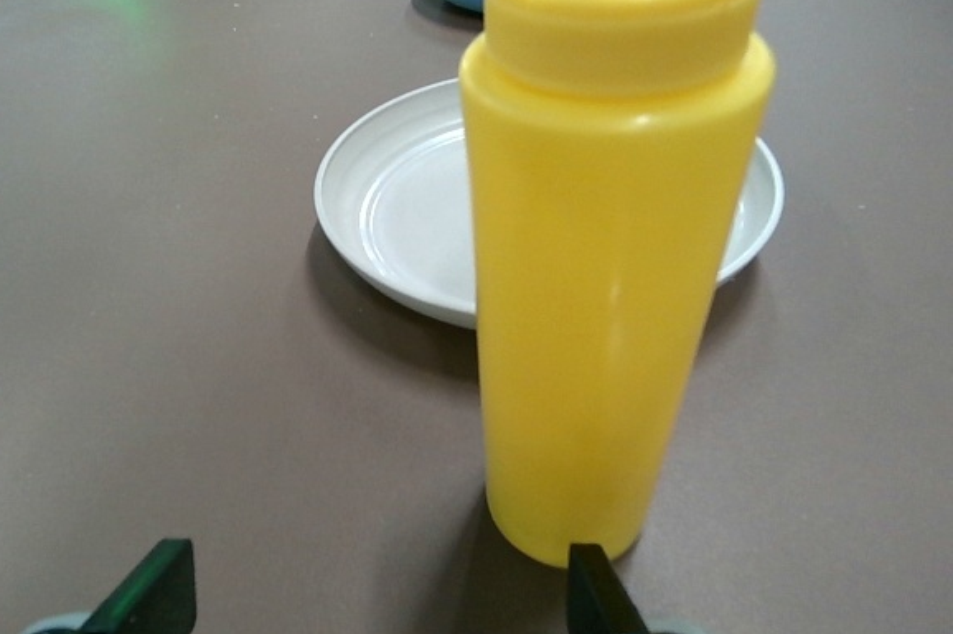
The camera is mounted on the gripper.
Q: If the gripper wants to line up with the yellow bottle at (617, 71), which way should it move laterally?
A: Right.
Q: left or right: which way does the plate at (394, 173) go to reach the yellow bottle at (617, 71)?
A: Right.
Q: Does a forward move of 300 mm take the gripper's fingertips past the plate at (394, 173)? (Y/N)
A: Y.
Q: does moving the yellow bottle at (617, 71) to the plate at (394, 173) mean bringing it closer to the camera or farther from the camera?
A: Farther.
